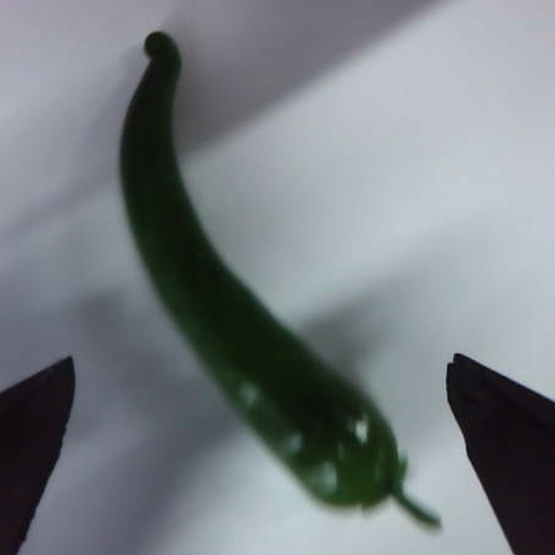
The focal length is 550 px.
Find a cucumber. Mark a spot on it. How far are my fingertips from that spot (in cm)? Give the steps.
Where the fingertips would meet: at (263, 375), depth ≈ 13.3 cm
Cucumber: at (244, 324), depth ≈ 16.3 cm
Ahead = object depth - fingertip depth = 16.3 - 13.3 = 3.0 cm
Right of the fingertips ≈ -0.6 cm
Down from the fingertips ≈ -0.9 cm
Straight-line distance = √(ahead² + right² + down²) = √(3.0² + (-0.6)² + (-0.9)²) = 3.2 cm
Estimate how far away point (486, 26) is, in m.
0.216
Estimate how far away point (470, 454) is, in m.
0.121
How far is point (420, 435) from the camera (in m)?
0.196
